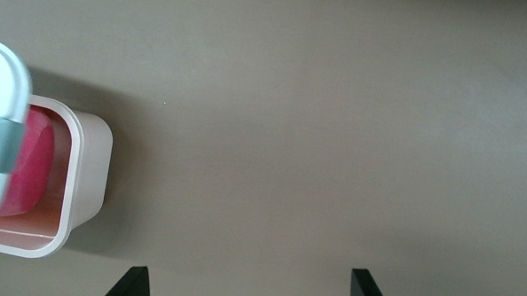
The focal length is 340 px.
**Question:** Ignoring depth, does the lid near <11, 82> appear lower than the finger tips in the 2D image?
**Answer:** No.

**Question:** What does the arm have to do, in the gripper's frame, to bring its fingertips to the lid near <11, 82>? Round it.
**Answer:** It's 28cm to the left, 11cm up and 23cm forward.

